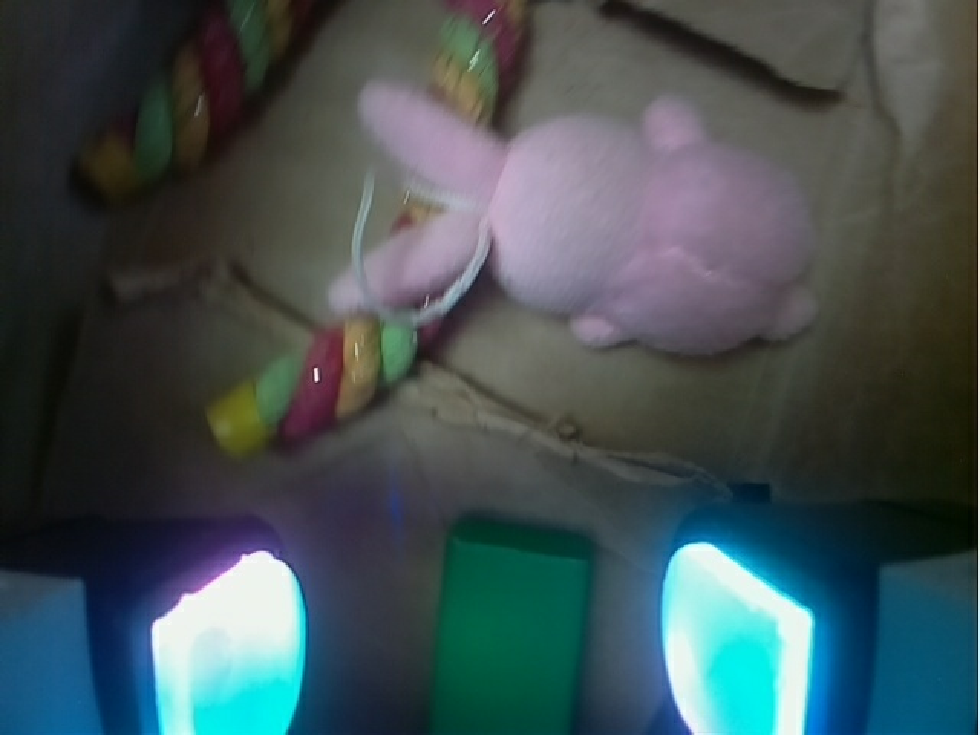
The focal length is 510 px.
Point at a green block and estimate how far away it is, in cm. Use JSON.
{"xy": [515, 581], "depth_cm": 11.9}
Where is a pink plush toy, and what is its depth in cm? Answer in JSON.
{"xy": [651, 233], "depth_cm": 10.2}
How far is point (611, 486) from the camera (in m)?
0.129
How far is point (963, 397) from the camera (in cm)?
12.4
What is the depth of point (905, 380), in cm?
13.0
